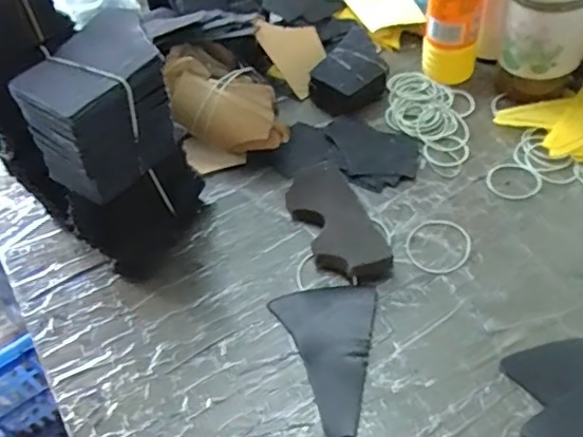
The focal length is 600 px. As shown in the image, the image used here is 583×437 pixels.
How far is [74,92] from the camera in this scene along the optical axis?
0.38 m

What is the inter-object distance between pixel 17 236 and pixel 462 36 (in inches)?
18.43

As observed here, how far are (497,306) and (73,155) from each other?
333mm

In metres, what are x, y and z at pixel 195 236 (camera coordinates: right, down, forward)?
(-0.086, 0.017, 0.536)

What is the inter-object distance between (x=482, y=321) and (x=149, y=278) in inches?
10.89

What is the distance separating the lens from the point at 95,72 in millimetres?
385

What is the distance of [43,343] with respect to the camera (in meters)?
0.48

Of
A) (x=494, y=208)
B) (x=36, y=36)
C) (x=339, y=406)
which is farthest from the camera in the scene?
(x=494, y=208)

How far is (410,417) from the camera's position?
418 millimetres

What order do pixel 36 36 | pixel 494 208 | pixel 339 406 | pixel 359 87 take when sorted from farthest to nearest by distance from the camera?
1. pixel 359 87
2. pixel 494 208
3. pixel 36 36
4. pixel 339 406

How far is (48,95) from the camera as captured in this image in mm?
378

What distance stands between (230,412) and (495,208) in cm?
28.7

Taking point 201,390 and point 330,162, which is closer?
point 201,390

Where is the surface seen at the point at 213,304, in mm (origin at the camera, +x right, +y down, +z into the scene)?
(-64, 71, 491)

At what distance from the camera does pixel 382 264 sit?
47.7cm

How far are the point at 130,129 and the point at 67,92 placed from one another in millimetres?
49

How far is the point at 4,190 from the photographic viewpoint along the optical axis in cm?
58.8

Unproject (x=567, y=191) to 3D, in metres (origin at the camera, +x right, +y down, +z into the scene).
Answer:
(0.245, -0.024, 0.529)

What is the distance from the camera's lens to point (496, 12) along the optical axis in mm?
593

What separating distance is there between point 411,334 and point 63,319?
11.12 inches

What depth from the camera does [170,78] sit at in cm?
55.0

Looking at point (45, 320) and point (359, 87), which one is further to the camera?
point (359, 87)

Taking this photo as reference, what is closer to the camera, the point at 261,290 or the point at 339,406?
the point at 339,406
